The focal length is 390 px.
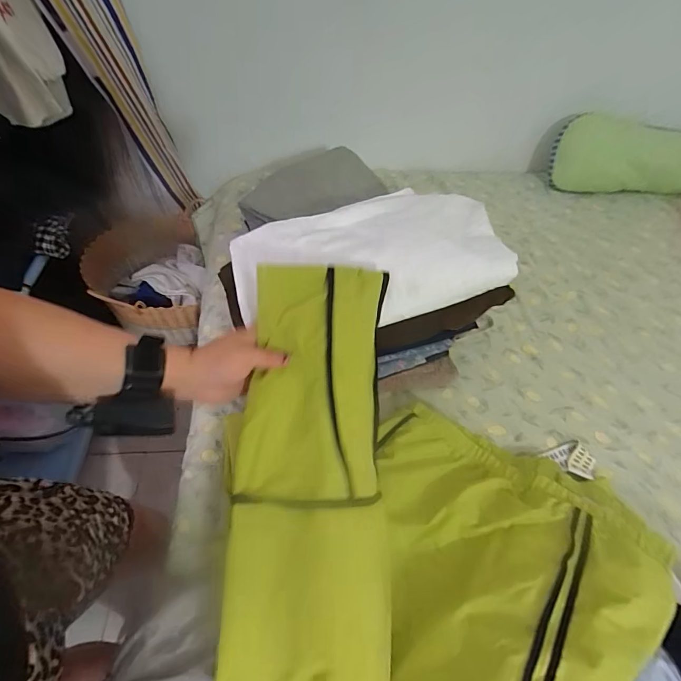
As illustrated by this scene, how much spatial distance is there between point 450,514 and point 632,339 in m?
0.53

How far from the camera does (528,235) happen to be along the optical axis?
0.92 metres

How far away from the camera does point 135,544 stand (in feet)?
2.64

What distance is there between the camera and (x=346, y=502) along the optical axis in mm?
405

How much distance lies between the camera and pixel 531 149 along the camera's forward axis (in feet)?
3.49

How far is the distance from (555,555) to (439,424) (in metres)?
0.23

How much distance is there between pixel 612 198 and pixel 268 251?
3.037 ft

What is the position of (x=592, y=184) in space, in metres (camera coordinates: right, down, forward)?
(0.648, -0.402, 1.008)

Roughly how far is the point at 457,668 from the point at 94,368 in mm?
467

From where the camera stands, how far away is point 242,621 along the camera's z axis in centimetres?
36.7

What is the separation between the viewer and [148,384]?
0.39 m

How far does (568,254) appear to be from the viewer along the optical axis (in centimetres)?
87.7

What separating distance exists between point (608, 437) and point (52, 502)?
2.691ft

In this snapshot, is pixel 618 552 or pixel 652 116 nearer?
pixel 618 552

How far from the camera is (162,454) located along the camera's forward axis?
46.72 inches

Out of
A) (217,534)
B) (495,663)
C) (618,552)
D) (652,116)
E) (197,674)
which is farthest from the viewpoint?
(652,116)

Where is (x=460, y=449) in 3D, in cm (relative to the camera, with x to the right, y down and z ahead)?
(18.9, 17.1, 61.5)

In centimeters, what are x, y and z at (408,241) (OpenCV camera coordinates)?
(10.1, -14.6, 57.9)

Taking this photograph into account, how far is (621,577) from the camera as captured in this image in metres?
0.46

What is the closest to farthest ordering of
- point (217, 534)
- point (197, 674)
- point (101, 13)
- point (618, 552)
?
1. point (197, 674)
2. point (618, 552)
3. point (217, 534)
4. point (101, 13)

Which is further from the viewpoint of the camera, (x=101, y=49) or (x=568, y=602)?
(x=101, y=49)

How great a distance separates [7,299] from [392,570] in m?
0.50

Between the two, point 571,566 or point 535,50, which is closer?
point 571,566
